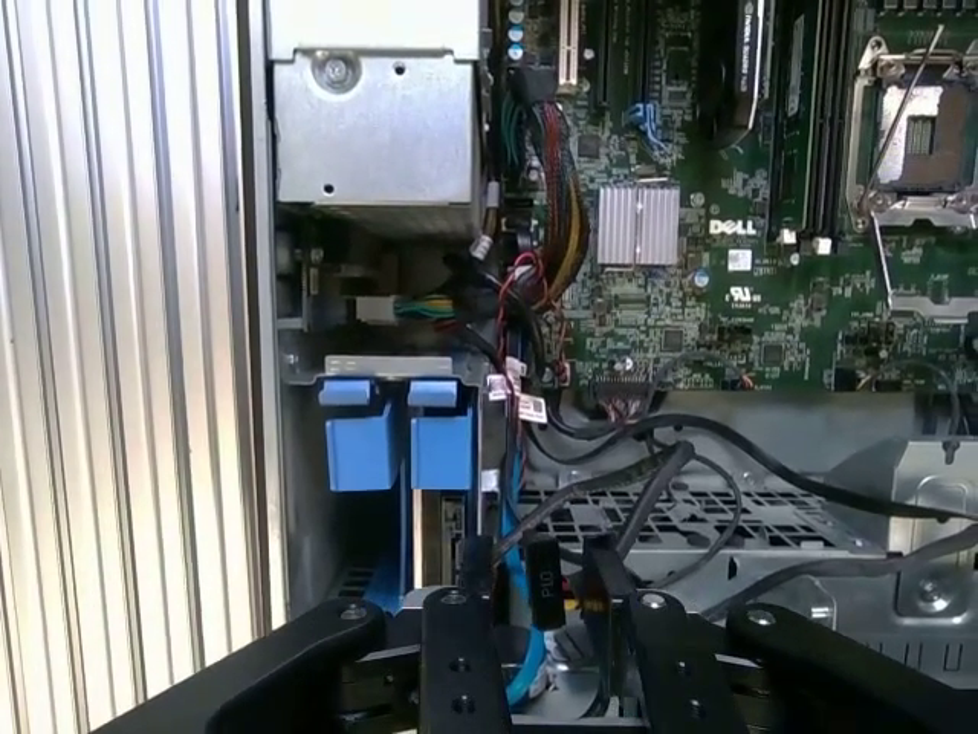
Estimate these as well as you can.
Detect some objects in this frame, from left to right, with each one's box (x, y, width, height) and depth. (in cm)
- corrugated metal panel: [0, 0, 263, 734]; 37.5 cm
- blue cable: [503, 450, 43, 256]; 21.6 cm
- green motherboard: [559, 0, 419, 391]; 34.2 cm
- black RAM slot: [585, 0, 32, 110]; 32.2 cm
- silver heatsink: [597, 185, 83, 83]; 33.1 cm
- black RAM slot: [630, 0, 27, 104]; 32.3 cm
- black cable: [701, 525, 277, 96]; 24.3 cm
- black RAM slot: [807, 0, 46, 239]; 32.1 cm
- CPU socket: [847, 37, 131, 194]; 33.2 cm

